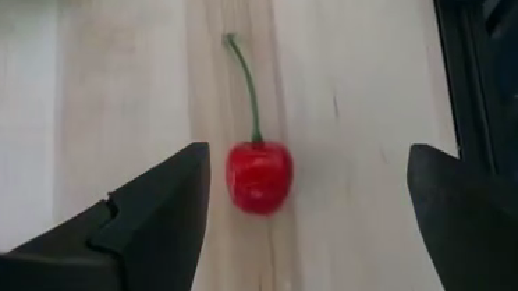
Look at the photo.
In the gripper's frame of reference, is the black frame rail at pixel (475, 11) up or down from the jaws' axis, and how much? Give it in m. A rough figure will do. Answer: up: 0.02
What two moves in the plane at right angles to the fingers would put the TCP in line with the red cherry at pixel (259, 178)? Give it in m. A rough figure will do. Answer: left: 0.01, down: 0.02
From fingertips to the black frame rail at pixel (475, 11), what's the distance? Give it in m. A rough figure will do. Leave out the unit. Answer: 0.11
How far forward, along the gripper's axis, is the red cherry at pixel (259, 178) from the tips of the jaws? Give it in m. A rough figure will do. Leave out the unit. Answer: 0.03
